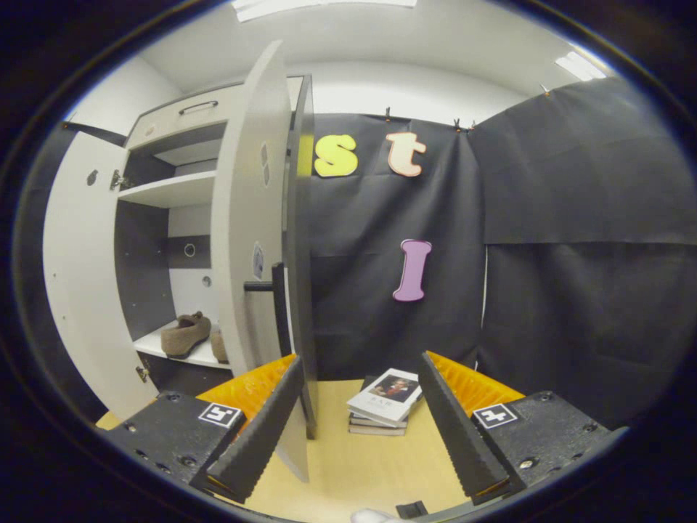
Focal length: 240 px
What is the distance between pixel (227, 265) and pixel (390, 418), measured point to point? [cm] Answer: The distance of pixel (227, 265) from pixel (390, 418) is about 61.3 centimeters.
I need to know which is nearer the camera, pixel (515, 167) or pixel (227, 265). Answer: Of pixel (515, 167) and pixel (227, 265), nearest the camera position is pixel (227, 265).
Depth estimate for pixel (470, 367), please. [cm] Answer: Seen from the camera, pixel (470, 367) lies at a depth of 98.7 centimeters.
How far back from the lens is pixel (250, 297)? [cm] Answer: Along the camera's viewing axis, pixel (250, 297) is 20.5 centimeters out.
What distance is pixel (266, 404) from the camera at? [cm] Answer: The distance between the camera and pixel (266, 404) comes out to 8.3 centimeters.
